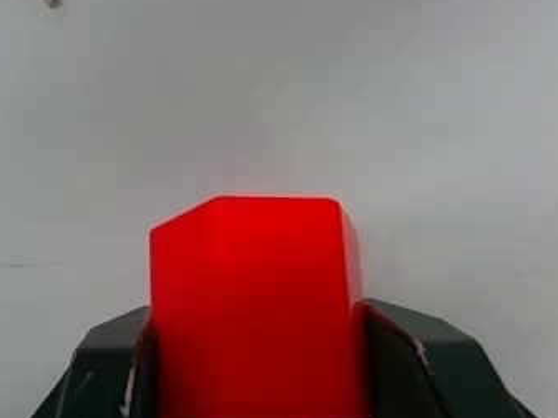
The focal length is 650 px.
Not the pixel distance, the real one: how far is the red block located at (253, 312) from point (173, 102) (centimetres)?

It's about 4.9 centimetres.

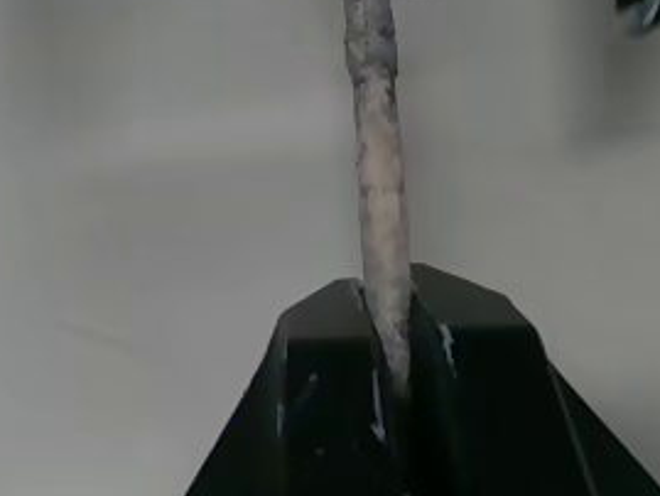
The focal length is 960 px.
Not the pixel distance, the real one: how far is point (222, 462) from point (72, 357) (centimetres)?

It's about 4.1 centimetres.

